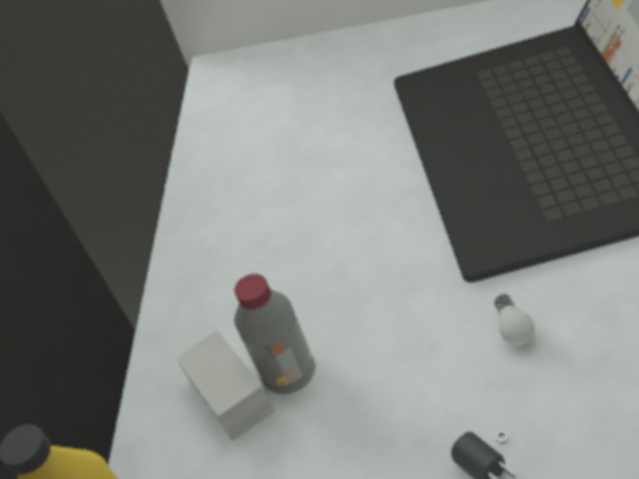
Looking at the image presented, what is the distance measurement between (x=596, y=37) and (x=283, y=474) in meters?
0.621

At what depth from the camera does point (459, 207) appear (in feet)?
3.159

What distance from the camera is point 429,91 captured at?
1106mm

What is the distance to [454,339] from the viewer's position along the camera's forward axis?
865mm

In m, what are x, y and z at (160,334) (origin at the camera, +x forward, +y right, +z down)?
(0.959, -0.162, 0.097)

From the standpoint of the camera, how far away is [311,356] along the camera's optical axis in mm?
871

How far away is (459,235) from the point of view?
3.072ft

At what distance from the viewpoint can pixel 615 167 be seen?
0.947 m

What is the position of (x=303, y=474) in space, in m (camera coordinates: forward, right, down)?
(0.806, -0.014, 0.202)

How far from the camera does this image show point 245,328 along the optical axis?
2.661 ft

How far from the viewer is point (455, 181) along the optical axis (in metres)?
0.990
